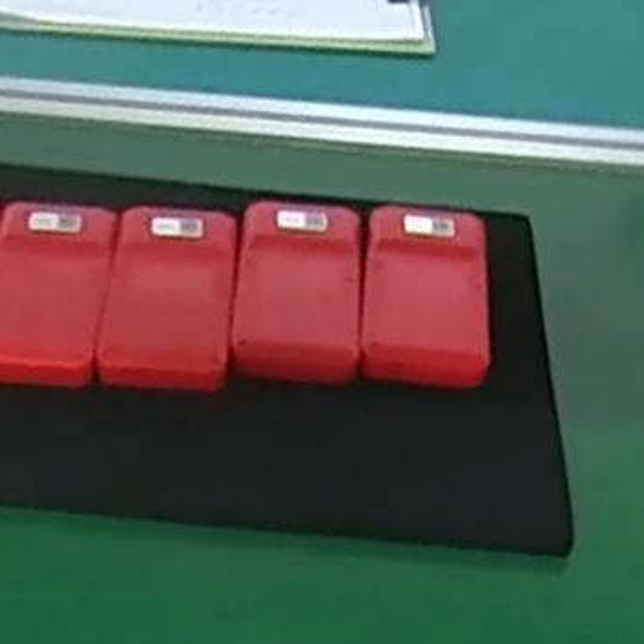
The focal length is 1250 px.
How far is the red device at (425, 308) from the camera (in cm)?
63.3
